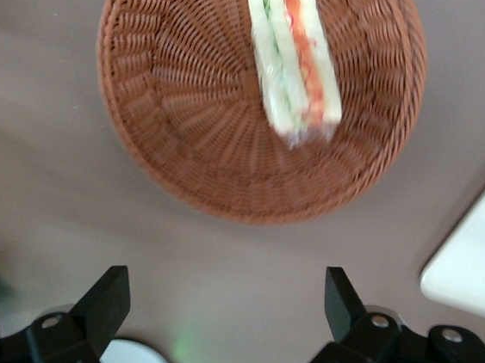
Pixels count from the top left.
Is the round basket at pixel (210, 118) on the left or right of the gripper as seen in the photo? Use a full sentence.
For alignment with the round basket at pixel (210, 118), the direction of travel is left.

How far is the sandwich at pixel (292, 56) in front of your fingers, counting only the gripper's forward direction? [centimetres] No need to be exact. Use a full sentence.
The remaining forward travel before the fingers are even with the sandwich at pixel (292, 56) is 10 centimetres.

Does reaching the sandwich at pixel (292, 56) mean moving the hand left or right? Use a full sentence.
To center on the sandwich at pixel (292, 56), the arm must translate right.

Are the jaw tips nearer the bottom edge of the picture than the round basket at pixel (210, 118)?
Yes.

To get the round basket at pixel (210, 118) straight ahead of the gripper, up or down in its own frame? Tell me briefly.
It's up.

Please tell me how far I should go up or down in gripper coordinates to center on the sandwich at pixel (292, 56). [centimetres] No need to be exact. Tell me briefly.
Move 12 centimetres up.

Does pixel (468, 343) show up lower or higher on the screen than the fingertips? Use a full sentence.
Pixel (468, 343) is lower in the image.

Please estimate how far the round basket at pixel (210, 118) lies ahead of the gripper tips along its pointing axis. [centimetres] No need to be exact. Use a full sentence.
Along the gripper's pointing direction, the round basket at pixel (210, 118) lies ahead of the fingertips by 22 centimetres.

